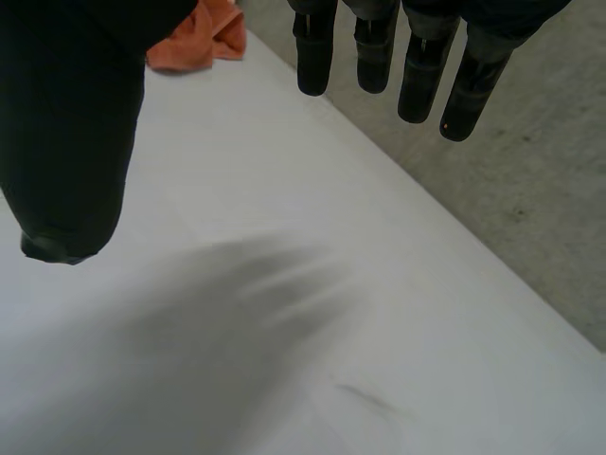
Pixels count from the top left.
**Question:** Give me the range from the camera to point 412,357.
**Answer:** 277 mm

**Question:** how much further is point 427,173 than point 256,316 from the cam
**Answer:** 465 mm

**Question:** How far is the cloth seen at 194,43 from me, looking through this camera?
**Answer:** 471 mm

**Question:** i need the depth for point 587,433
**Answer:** 342 mm

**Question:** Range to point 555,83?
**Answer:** 561 mm

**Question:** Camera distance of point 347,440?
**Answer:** 196 mm

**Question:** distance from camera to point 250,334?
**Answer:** 212 mm

